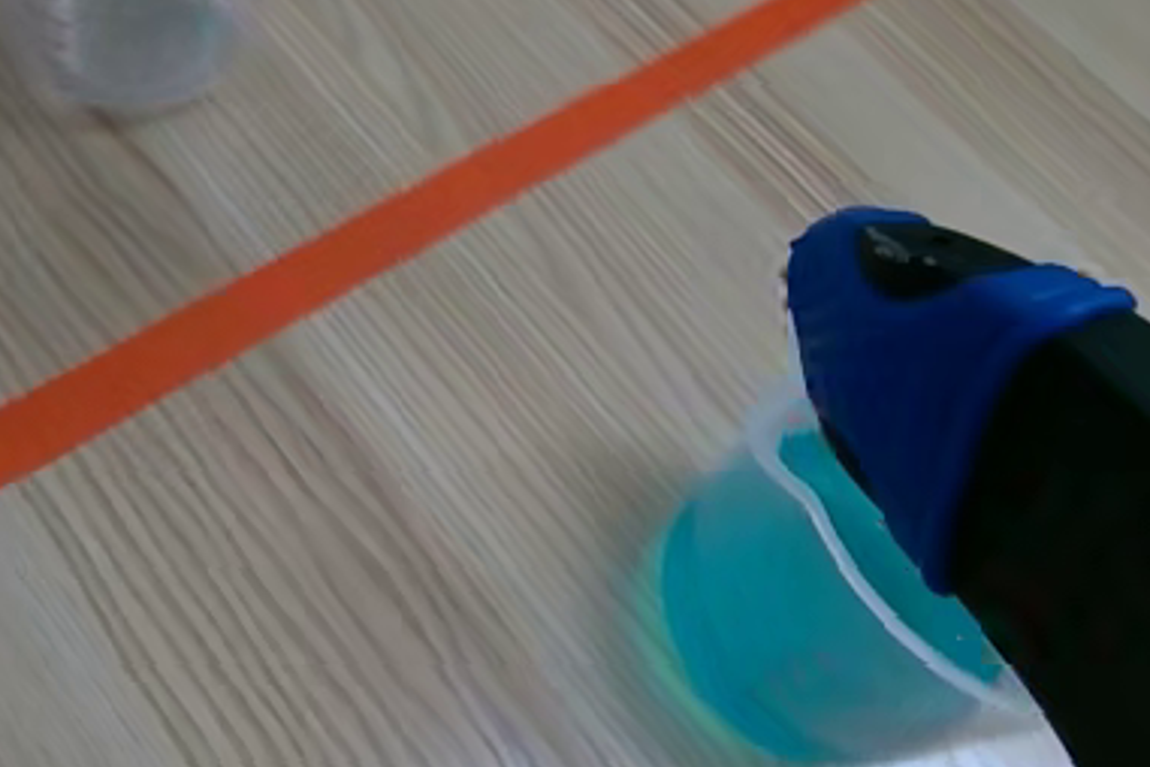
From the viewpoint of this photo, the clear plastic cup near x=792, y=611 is 0.24 meters away.
